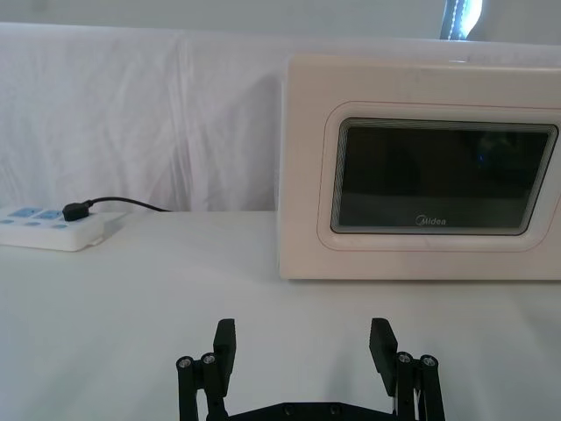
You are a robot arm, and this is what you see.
closer to camera (pixel x=236, y=53 vs pixel x=451, y=371): pixel x=451, y=371
measured distance pixel x=267, y=382 to pixel x=195, y=36 (centimeters): 54.6
viewer distance to pixel x=267, y=382 (centimeters): 28.4
est. distance pixel x=58, y=101 to pixel x=236, y=53 (centimeters): 31.7
foreground pick, pixel x=195, y=36 vs pixel x=327, y=24: pixel x=195, y=36
distance pixel x=451, y=371 to pixel x=327, y=24 (centimeters): 78.0
range to pixel x=58, y=101 (centimeters): 59.3
